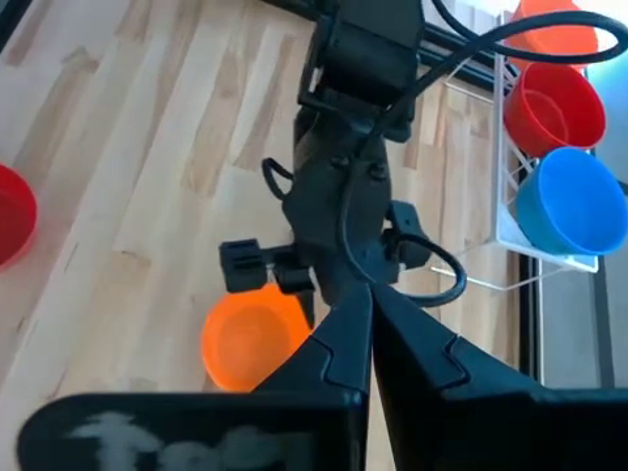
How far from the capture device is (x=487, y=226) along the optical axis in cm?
62.8

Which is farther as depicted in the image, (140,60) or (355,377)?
(140,60)

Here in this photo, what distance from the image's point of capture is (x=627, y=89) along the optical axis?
91.69 inches

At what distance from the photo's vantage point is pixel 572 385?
159.5 centimetres

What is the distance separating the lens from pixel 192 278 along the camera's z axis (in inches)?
19.29

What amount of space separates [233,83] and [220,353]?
1.166 feet

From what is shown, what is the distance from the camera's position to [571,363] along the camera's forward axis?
1.626m

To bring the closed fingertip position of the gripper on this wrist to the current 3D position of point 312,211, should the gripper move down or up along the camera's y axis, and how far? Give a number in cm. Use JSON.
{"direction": "up", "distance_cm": 3.3}

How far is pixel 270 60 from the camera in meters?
0.615

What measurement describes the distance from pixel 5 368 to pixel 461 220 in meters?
0.567

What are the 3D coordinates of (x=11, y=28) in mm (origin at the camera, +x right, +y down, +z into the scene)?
(-359, -247, 523)

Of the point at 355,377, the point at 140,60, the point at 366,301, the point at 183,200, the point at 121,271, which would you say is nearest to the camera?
the point at 355,377

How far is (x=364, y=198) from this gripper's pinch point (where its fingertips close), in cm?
15.6

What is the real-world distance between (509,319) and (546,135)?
0.887 feet

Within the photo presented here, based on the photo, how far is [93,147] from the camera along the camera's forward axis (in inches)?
19.91

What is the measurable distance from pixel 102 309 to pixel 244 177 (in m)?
0.220

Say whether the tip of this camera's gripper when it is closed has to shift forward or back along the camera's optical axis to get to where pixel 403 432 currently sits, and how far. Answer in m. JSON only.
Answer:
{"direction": "back", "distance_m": 0.031}

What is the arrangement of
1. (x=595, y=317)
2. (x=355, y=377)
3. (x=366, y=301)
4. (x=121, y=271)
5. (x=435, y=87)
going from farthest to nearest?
(x=595, y=317) → (x=435, y=87) → (x=121, y=271) → (x=366, y=301) → (x=355, y=377)

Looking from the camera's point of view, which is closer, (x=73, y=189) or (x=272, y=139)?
(x=73, y=189)

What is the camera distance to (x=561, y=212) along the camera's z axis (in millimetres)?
475

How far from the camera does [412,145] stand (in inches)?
25.11

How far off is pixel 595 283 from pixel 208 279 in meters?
1.890

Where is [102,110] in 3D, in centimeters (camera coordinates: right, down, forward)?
(-25.2, -15.0, 52.2)

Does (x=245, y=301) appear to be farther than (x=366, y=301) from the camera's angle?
Yes

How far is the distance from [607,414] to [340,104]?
271 mm

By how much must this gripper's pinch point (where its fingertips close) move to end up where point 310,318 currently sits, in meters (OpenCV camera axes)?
(-0.020, 0.062, 0.306)

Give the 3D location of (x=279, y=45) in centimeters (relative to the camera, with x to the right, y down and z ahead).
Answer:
(-5.0, -28.0, 62.8)
